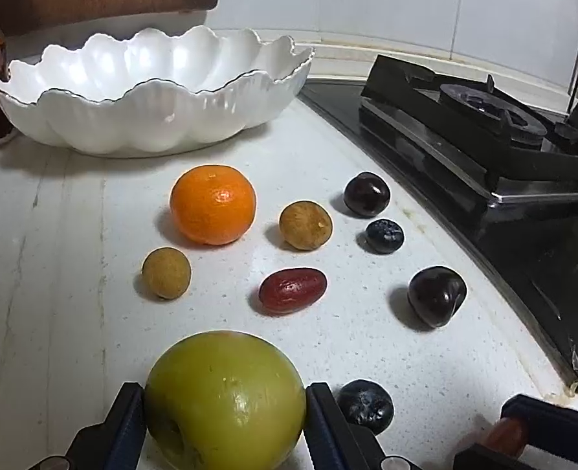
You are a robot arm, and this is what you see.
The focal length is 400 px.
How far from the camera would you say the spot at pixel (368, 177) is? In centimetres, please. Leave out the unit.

24.3

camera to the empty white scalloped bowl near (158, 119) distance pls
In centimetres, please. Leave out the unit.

23.0

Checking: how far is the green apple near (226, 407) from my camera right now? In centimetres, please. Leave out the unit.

9.1

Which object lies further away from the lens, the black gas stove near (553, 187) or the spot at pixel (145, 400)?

black gas stove near (553, 187)

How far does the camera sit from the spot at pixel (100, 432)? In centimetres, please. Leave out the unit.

7.9

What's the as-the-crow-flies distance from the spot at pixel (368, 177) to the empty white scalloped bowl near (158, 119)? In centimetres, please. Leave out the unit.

13.4

